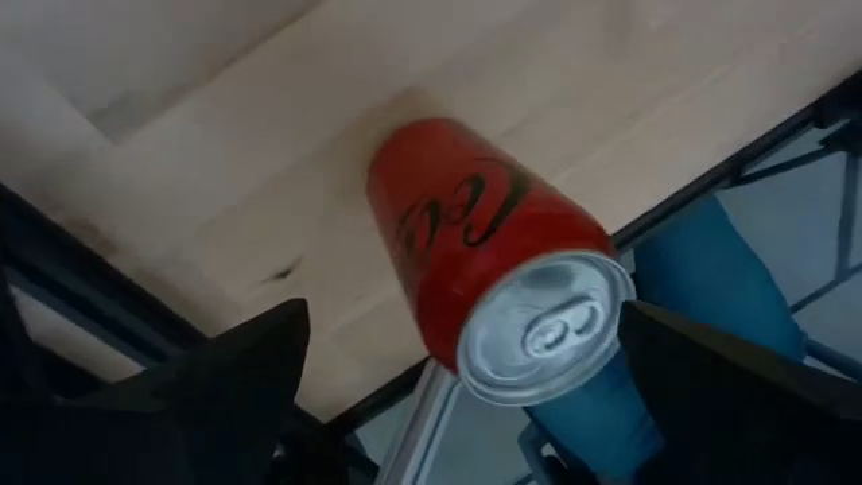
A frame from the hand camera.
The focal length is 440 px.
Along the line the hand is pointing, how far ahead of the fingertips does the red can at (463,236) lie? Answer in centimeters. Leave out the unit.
2.9
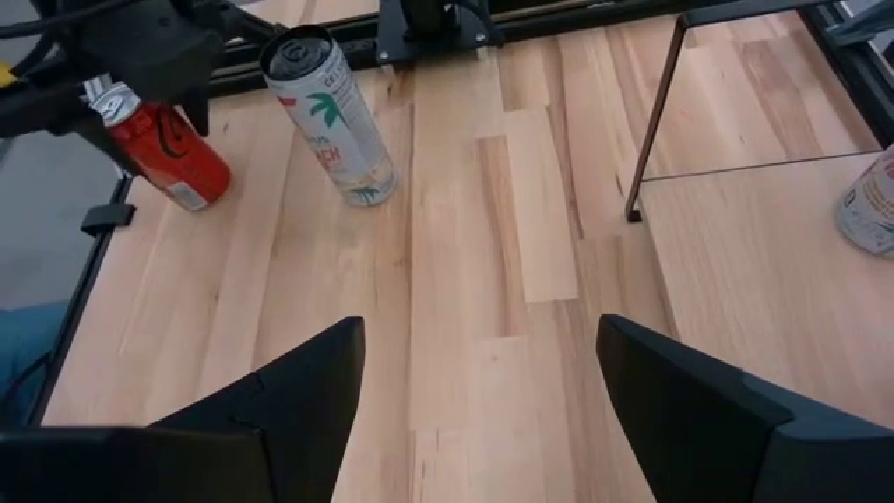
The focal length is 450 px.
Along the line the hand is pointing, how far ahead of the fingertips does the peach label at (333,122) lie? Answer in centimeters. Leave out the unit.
25.4
